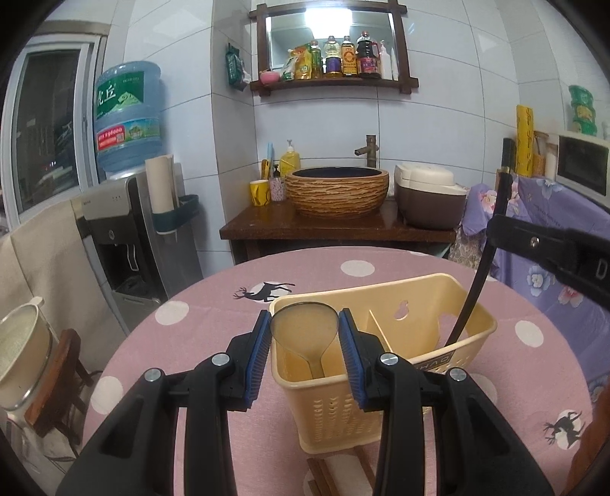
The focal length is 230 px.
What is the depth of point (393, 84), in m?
0.77
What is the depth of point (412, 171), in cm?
59.7
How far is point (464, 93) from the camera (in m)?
0.74
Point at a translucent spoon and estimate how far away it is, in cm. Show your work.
Pixel: (304, 327)
Opposite edges: (292, 352), (334, 310)
Size in the image = sqrt((334 - 292)^2 + (352 - 310)^2) = 59 px
Physical size ≈ 3.2 cm
Distance = focal length * physical size / size in the image = 230 * 3.2 / 59 = 12.5 cm
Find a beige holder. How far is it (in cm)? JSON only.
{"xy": [401, 312], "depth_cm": 17.7}
